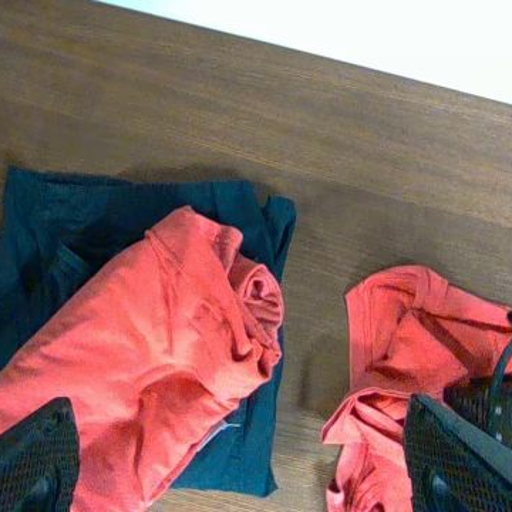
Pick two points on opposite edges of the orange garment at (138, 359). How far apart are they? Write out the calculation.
Real size: about 15.7 cm
Opposite edges: (75, 295), (209, 431)
Size in pixels = sqrt((209 - 75)^2 + (431 - 295)^2) = 191 px
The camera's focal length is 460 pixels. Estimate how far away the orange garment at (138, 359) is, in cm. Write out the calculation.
Depth = focal length * real size / size in pixels = 460 * 15.7 / 191 = 37.8 cm
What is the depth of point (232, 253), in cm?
42.0
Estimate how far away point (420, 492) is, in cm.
8.8
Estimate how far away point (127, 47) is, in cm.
52.4
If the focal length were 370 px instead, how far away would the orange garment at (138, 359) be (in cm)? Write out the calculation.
Depth = focal length * real size / size in pixels = 370 * 15.7 / 191 = 30.4 cm
